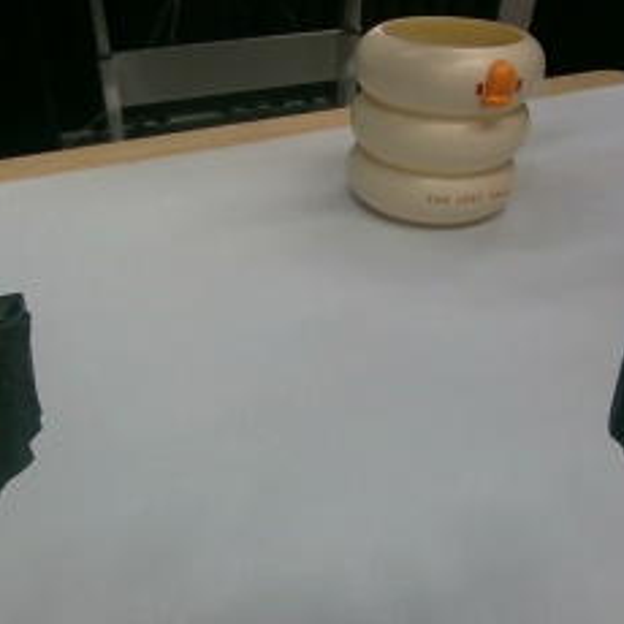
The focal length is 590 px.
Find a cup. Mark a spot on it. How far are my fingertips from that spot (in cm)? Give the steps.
Where the fingertips would meet: pixel (318, 338), depth ≈ 11.4 cm
Cup: pixel (449, 71), depth ≈ 29.4 cm
Ahead = object depth - fingertip depth = 29.4 - 11.4 = 18.0 cm
Right of the fingertips ≈ 8.0 cm
Down from the fingertips ≈ -12.1 cm
Distance = √(ahead² + right² + down²) = √(18.0² + 8.0² + (-12.1)²) = 23.1 cm
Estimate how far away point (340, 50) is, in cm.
187.6
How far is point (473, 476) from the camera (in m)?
0.204
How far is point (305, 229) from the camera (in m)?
0.345
